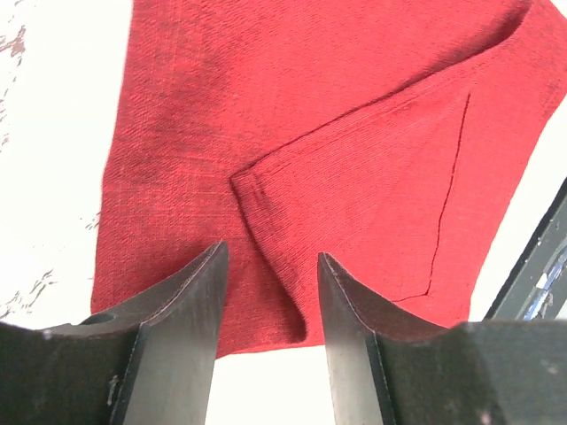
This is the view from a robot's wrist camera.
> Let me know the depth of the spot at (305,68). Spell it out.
sixteen centimetres
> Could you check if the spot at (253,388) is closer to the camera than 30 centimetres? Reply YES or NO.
YES
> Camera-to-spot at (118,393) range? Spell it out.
six centimetres
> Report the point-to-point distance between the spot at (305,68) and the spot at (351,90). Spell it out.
three centimetres
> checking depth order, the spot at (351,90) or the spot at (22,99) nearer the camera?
the spot at (22,99)
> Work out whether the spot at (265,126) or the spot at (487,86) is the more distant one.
the spot at (487,86)
